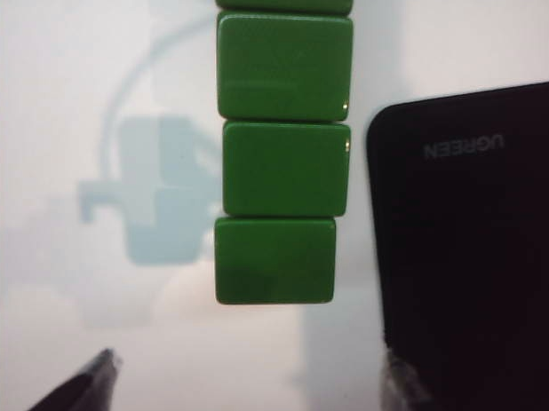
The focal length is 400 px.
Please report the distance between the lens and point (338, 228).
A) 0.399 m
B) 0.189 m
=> B
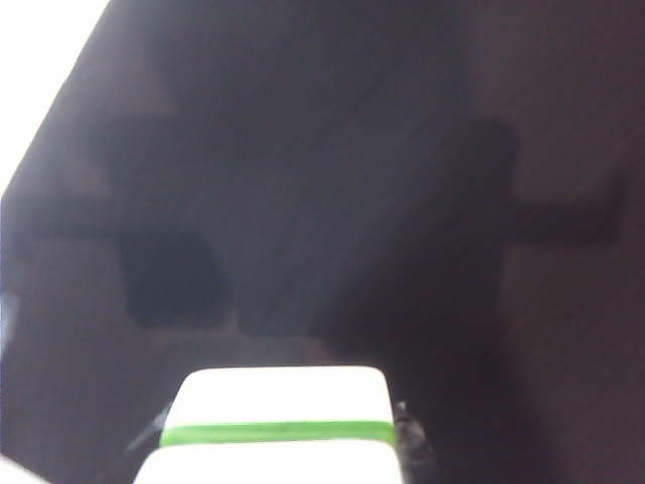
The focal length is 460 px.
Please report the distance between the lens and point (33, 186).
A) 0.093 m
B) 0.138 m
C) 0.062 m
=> B
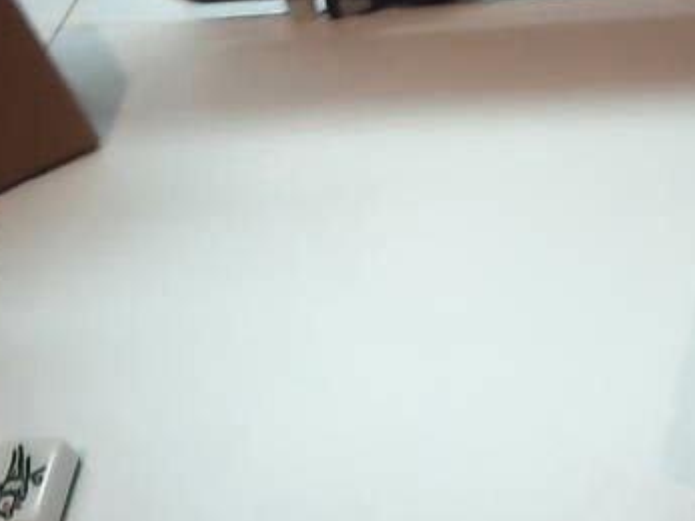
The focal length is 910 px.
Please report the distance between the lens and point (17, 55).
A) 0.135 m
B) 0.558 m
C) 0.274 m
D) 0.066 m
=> B
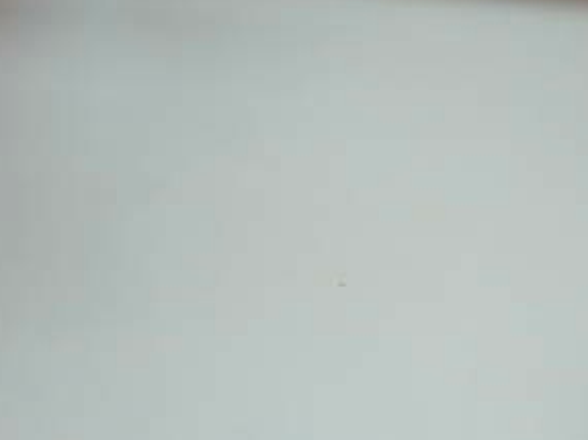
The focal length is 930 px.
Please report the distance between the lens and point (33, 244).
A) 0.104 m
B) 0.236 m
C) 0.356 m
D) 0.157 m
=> C
